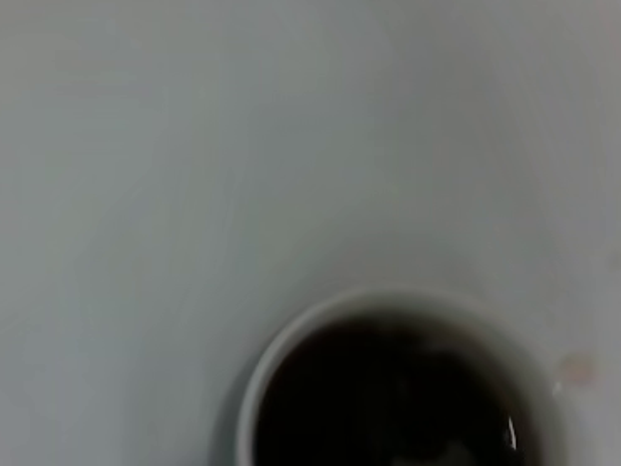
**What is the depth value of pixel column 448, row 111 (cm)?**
35.8 cm.

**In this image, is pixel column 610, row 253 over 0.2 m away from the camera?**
Yep.

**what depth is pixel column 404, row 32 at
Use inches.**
14.4 in.

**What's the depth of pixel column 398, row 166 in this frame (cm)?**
34.9 cm.

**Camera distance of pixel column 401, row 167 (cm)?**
34.9 cm.

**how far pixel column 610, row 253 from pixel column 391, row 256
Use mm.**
74 mm.

